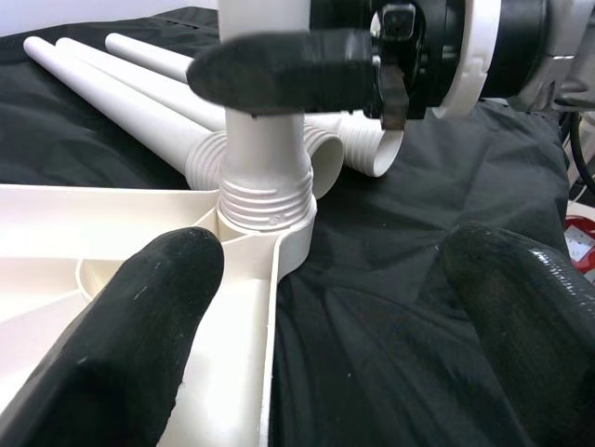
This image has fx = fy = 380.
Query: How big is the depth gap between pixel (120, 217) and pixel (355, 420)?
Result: 6.3 cm
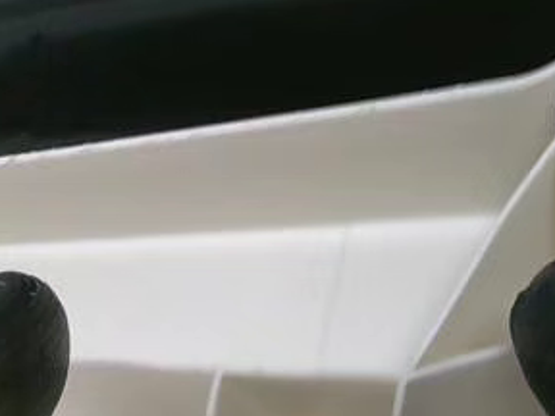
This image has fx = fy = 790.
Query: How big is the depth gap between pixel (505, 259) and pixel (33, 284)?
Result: 2.6 cm
